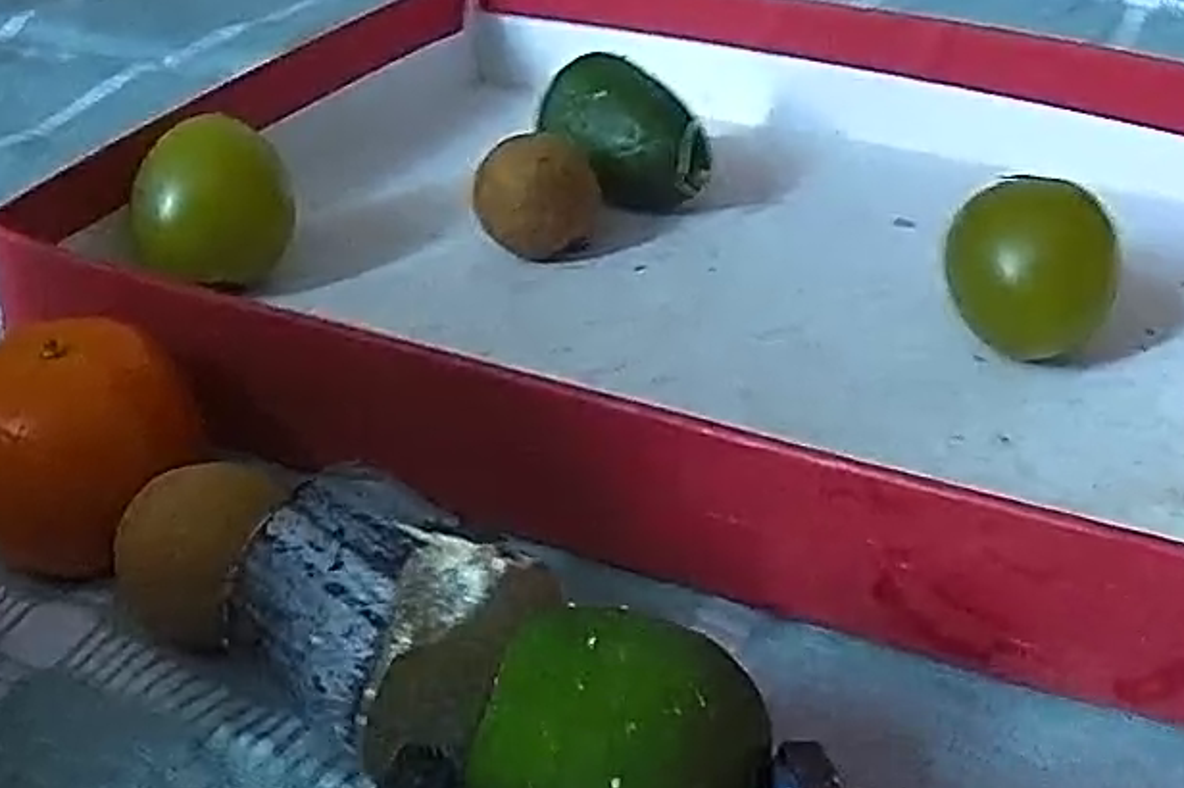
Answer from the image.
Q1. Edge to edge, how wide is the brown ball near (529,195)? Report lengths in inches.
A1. 1.0 inches

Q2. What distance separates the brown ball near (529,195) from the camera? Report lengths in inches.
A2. 11.5 inches

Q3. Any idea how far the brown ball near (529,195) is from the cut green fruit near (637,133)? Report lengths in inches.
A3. 1.3 inches

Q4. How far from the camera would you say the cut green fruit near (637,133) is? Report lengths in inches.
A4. 12.2 inches

